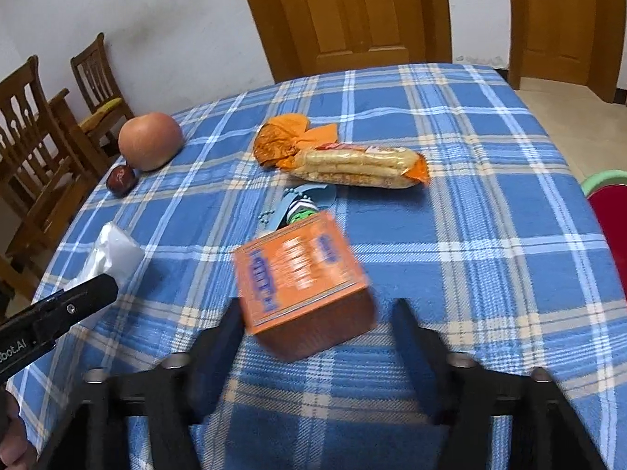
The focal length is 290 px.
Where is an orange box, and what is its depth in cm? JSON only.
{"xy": [305, 296], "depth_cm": 10.2}
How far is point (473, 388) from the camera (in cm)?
6.2
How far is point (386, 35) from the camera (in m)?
1.340
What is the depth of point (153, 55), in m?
1.256
